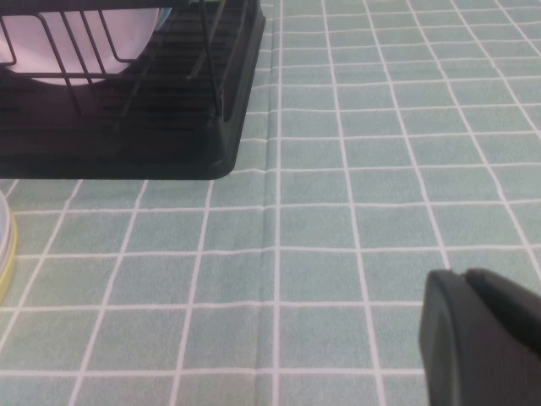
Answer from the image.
the rack at pixel (x=169, y=111) distance from lens (centimeters):
38.2
the spot at (x=73, y=320) range from camera (centimeters):
27.5
straight-line distance the rack at pixel (x=169, y=111) to the spot at (x=218, y=79) (centimeters):
5.2
